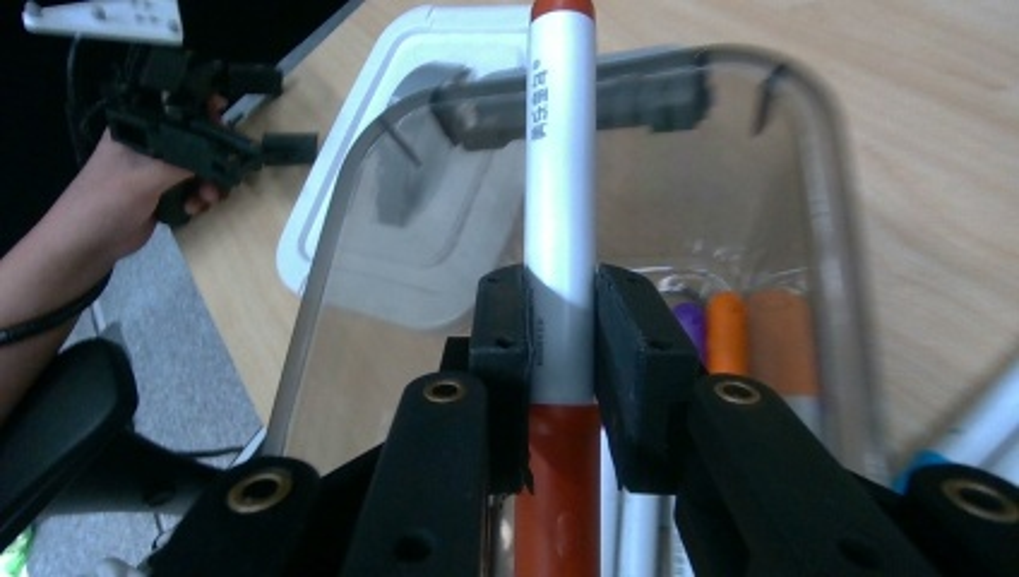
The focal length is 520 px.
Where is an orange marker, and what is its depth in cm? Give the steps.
Position in the image: (726, 354)
Edges: (707, 332), (746, 332)
Span in pixels = 746 - 707 = 39 px
Actual span: about 1.7 cm
Depth = focal length * actual span / span in pixels = 520 * 1.7 / 39 = 22.7 cm
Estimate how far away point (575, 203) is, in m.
0.100
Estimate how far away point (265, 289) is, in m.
0.368
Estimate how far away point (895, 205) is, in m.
0.247
